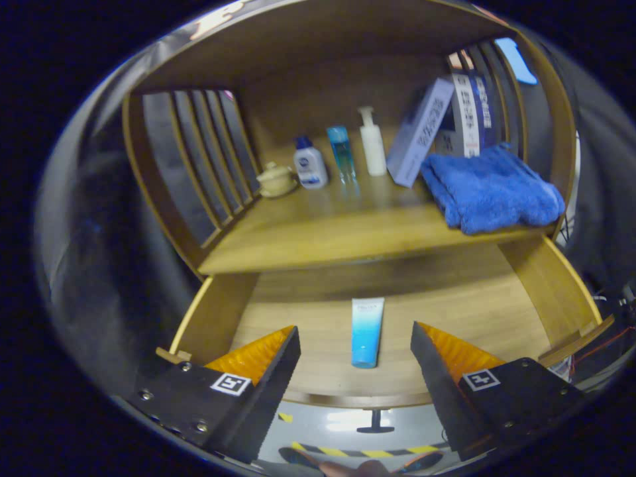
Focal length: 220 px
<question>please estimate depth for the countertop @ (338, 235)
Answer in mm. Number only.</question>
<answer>283</answer>
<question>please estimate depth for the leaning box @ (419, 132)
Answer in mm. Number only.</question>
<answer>288</answer>
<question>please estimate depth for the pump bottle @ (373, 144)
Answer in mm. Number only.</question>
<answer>412</answer>
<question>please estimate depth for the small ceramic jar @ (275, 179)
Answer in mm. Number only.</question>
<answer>447</answer>
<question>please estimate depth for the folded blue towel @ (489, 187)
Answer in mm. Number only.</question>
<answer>183</answer>
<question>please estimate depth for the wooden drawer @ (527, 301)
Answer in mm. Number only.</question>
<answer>193</answer>
